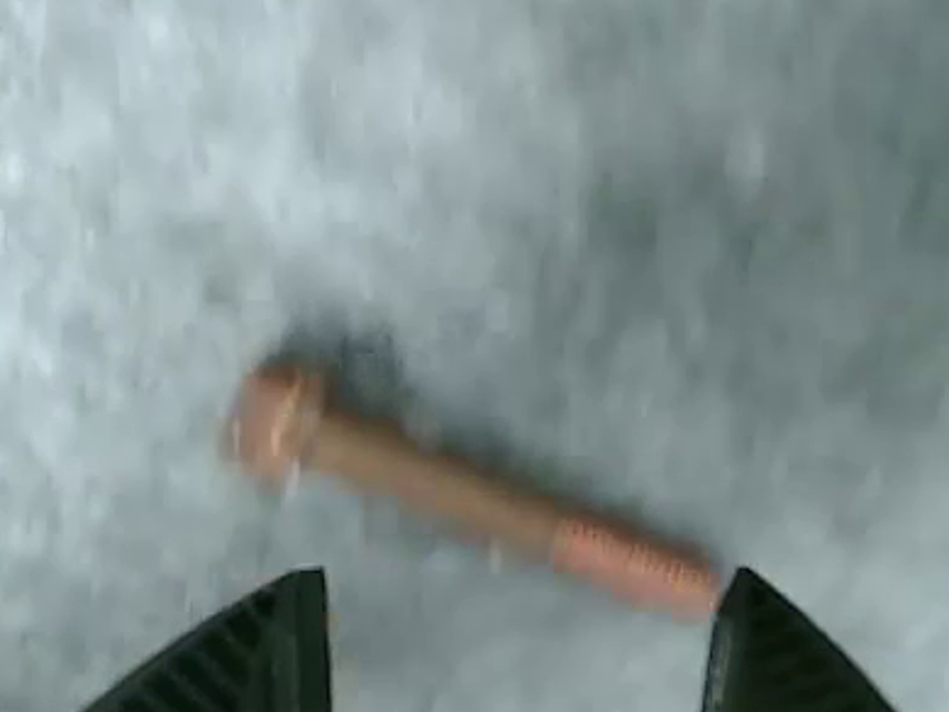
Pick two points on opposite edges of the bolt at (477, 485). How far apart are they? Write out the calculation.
True span ≈ 7.5 cm
Opposite edges: (234, 404), (717, 566)
Span in pixels = √((717 − 234)² + (566 − 404)²) = 509 px
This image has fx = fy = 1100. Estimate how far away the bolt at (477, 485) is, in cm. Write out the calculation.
Distance = focal length × true span ÷ span in pixels = 1100 × 7.5 ÷ 509 = 16.2 cm
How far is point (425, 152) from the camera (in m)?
0.135
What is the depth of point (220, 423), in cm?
16.1
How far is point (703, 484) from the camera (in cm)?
15.6
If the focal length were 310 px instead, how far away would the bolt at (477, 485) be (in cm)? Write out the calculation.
Distance = focal length × true span ÷ span in pixels = 310 × 7.5 ÷ 509 = 4.6 cm
